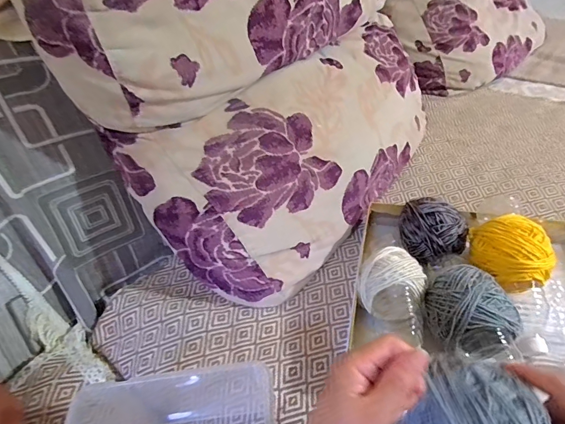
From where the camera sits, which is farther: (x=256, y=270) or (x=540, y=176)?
(x=540, y=176)

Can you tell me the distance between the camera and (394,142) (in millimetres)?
657

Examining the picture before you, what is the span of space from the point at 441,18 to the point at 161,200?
31.95 inches

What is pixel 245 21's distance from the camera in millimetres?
471

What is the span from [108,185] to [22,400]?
0.289m

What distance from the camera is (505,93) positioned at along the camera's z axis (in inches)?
36.77

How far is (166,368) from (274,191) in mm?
268

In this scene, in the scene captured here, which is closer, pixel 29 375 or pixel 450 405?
pixel 450 405

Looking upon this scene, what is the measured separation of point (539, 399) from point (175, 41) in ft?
1.578

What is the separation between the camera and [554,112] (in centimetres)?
84.7

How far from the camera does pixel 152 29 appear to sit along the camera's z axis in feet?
1.347

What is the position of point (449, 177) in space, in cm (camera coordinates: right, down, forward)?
(31.9, -6.7, 70.3)

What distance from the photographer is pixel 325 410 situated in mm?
246

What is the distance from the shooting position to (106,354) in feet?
1.693

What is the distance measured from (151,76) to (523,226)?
488 mm

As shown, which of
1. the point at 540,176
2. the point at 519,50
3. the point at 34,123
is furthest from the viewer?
the point at 519,50

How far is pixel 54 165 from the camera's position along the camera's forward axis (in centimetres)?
51.8

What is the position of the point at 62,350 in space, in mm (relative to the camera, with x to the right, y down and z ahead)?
(-286, 181, 495)

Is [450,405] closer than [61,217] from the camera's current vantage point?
Yes

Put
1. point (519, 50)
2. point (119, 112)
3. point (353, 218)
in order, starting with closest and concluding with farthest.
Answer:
point (119, 112)
point (353, 218)
point (519, 50)

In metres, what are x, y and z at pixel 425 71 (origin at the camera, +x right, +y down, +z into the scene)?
(0.359, -0.353, 0.931)

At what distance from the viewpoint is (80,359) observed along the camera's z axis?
489 mm

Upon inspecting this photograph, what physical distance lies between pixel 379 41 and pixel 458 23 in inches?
14.40
